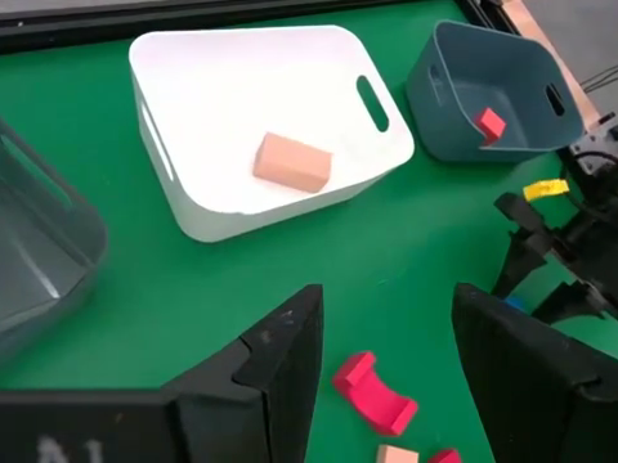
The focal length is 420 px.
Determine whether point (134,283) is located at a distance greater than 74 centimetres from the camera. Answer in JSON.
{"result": false}
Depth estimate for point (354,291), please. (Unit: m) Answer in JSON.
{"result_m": 0.361}
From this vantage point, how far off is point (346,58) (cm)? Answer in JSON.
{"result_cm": 36.5}
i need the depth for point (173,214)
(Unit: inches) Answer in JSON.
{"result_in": 13.1}
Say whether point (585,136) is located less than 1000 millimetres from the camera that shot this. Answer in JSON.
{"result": true}
